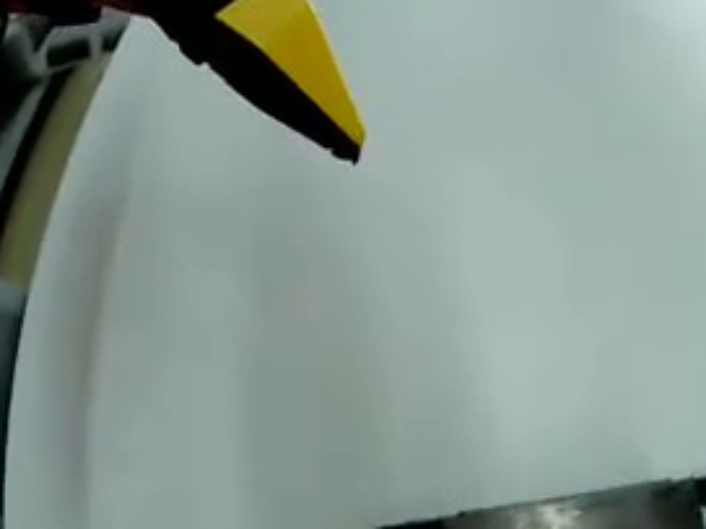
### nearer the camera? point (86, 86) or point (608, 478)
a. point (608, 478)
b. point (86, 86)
a. point (608, 478)

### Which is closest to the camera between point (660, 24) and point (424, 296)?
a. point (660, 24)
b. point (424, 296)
b. point (424, 296)

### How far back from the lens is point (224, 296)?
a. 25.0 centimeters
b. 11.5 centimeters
a. 25.0 centimeters

